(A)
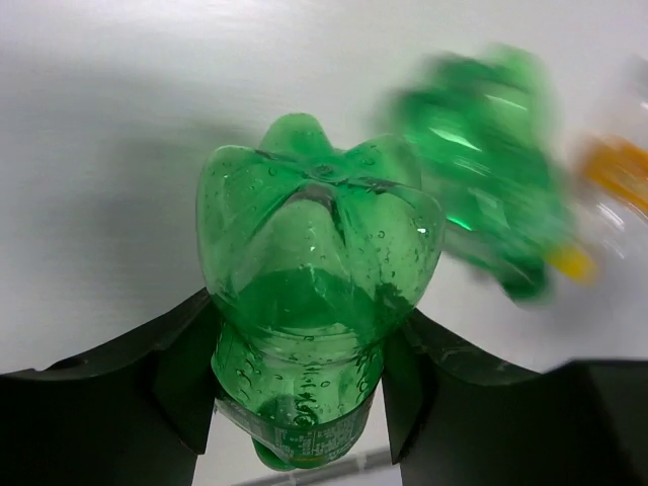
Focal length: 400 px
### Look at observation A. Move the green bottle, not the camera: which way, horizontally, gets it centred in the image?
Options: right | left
left

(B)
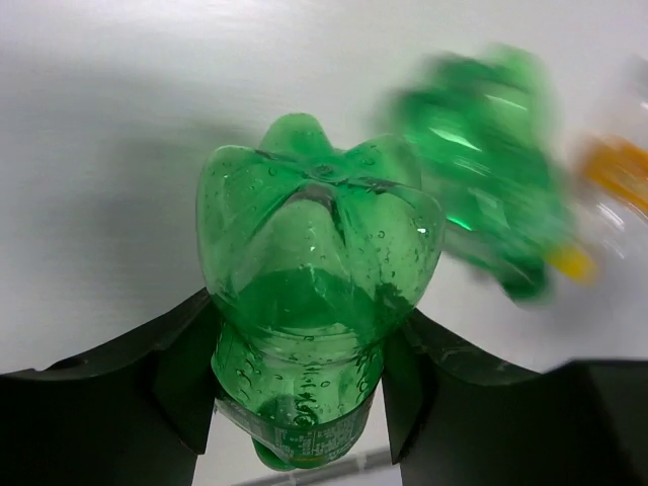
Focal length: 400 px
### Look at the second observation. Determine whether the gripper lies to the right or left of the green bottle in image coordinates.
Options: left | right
left

